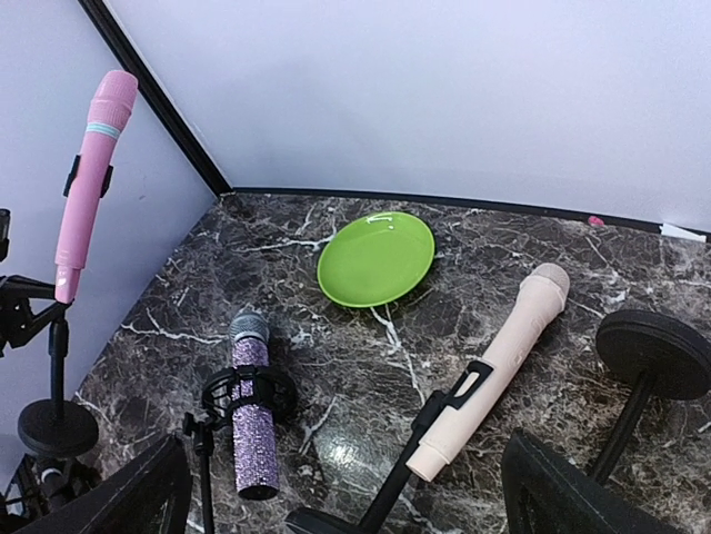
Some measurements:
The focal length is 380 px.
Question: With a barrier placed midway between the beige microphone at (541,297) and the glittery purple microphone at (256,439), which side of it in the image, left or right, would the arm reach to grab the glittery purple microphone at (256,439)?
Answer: left

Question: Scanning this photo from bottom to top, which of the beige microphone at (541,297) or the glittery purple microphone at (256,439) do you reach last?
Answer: the beige microphone

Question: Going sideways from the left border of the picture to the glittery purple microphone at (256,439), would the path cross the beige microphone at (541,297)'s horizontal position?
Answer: no

